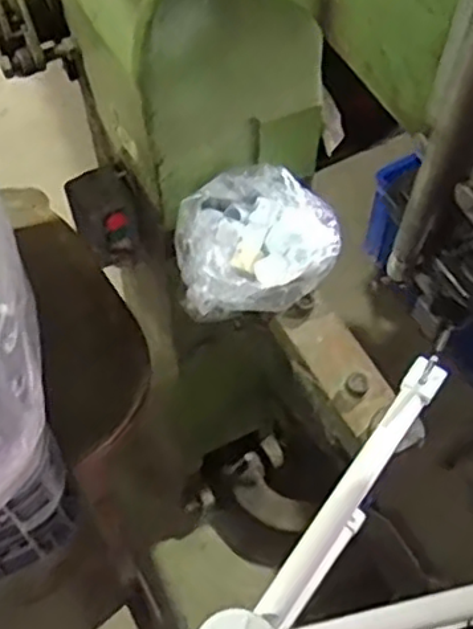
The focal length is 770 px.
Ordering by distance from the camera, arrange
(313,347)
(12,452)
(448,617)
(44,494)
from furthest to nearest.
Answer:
(44,494) > (313,347) > (12,452) > (448,617)

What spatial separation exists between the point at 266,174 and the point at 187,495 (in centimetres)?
87.4

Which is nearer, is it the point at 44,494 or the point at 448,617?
the point at 448,617

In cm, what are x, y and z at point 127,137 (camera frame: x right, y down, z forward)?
(-9.4, -15.4, 65.5)

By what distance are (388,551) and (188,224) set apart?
86.0cm

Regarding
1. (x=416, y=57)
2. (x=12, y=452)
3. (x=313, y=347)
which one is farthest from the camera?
(x=313, y=347)

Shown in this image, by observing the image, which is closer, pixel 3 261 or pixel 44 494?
pixel 3 261

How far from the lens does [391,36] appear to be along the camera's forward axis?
0.924ft

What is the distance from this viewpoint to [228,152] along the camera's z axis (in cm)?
62.5

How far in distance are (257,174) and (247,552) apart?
3.012 feet

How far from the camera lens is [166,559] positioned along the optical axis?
4.561ft

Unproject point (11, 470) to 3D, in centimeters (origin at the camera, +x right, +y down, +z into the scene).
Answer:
(-16.4, 11.3, 57.6)

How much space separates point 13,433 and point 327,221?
29.9cm

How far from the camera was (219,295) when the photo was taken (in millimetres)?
643

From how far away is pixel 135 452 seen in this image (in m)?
1.39

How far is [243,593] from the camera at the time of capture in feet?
4.55

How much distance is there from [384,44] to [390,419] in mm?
271

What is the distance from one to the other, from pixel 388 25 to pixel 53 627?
4.436 ft

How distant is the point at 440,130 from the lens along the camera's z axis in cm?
25.2

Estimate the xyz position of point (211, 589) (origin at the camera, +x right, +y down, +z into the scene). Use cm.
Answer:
(-4.3, 47.6, 138.1)

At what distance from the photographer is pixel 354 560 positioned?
1342 millimetres

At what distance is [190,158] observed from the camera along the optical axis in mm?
608

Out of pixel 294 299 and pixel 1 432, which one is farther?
pixel 294 299
